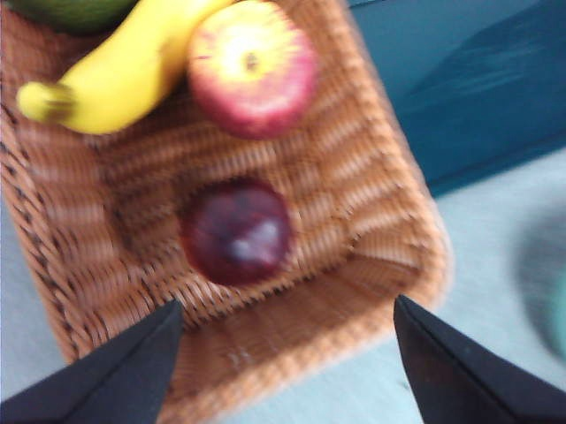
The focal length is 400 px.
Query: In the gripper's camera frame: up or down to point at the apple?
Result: up
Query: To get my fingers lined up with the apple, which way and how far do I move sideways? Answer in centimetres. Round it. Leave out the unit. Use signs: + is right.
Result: -2
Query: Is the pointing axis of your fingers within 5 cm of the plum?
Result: yes
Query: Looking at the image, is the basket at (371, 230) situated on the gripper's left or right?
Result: right
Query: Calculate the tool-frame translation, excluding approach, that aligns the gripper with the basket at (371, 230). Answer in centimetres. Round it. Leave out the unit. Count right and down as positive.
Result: (5, 3)
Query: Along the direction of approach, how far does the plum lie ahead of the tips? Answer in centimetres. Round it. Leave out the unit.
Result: 7
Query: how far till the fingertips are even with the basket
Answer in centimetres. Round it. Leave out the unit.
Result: 12
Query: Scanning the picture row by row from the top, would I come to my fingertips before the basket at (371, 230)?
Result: no
